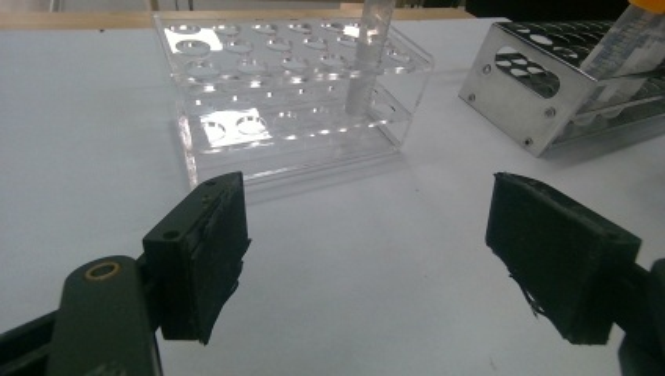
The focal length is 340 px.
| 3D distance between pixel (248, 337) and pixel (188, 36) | 6.3 inches. |
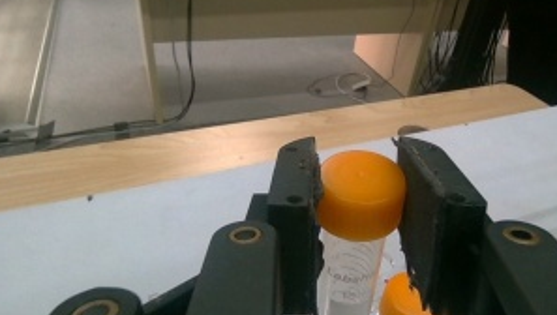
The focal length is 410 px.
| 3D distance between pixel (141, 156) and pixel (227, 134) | 3.6 inches. |
